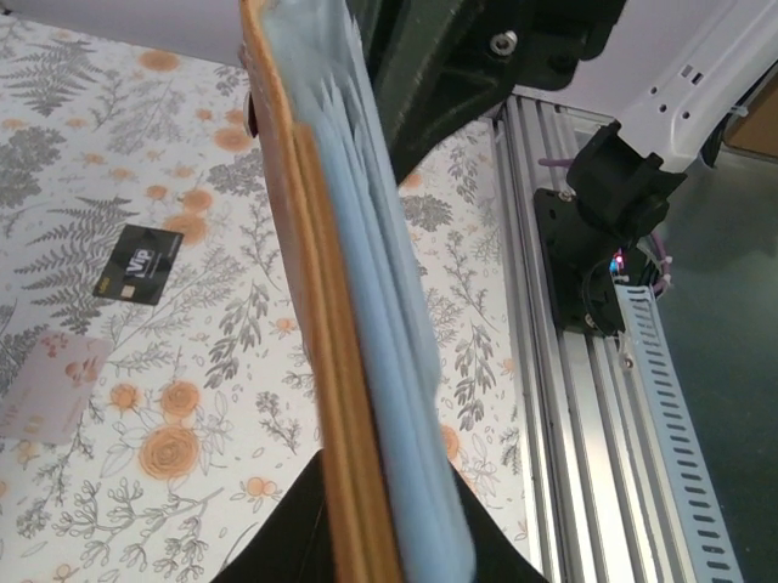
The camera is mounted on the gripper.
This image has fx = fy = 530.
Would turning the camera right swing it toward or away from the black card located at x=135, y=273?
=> Away from
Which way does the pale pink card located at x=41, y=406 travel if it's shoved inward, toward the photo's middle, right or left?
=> Right
